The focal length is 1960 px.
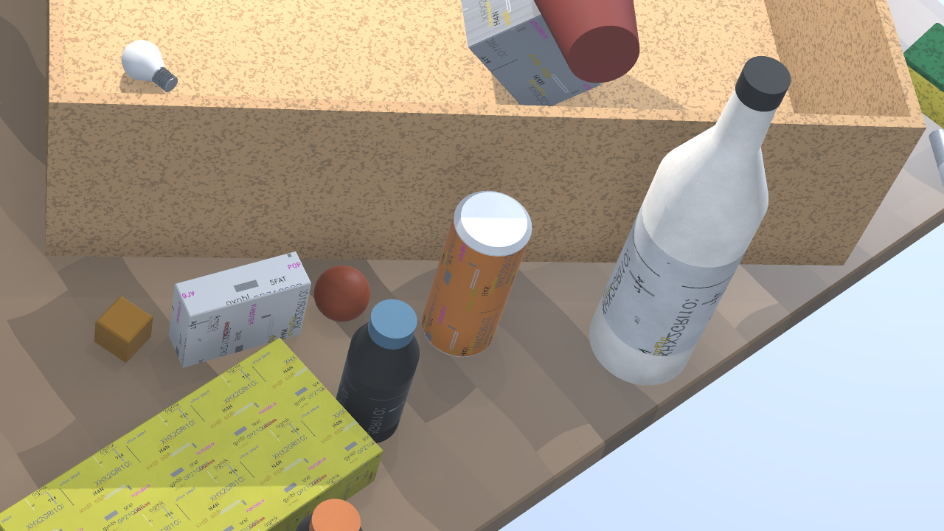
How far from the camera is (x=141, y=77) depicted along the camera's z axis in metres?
1.462

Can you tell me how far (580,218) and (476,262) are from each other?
14.4cm

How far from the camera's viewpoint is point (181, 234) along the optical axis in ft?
4.506

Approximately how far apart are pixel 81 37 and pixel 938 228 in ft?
5.197

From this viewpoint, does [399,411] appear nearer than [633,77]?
Yes

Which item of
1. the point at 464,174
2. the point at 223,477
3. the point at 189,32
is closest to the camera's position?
the point at 223,477

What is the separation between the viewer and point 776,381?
8.355 feet

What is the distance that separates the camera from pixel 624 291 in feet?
4.425

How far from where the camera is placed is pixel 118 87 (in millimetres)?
1469

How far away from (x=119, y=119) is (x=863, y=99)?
0.552 metres

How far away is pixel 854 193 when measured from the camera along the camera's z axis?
1.429m

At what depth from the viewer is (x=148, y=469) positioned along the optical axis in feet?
4.093

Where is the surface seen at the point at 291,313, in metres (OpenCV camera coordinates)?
(-0.124, 0.033, 1.348)

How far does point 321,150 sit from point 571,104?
0.298 metres

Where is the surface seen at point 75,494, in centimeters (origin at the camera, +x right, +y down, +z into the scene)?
(-24.8, 14.3, 122.8)

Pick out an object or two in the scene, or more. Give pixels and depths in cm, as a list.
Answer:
- ball [341, 293]: 136.1 cm
- bottle [380, 369]: 126.5 cm

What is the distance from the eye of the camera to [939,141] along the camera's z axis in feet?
5.196

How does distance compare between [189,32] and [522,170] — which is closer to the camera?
[522,170]
